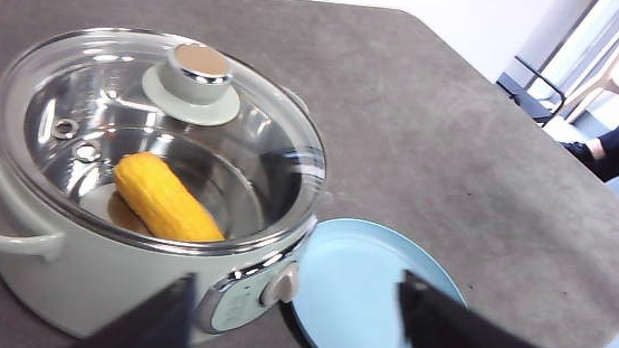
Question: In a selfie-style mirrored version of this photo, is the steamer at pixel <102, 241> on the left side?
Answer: No

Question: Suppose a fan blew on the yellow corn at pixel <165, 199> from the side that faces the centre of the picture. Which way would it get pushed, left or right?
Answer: Left

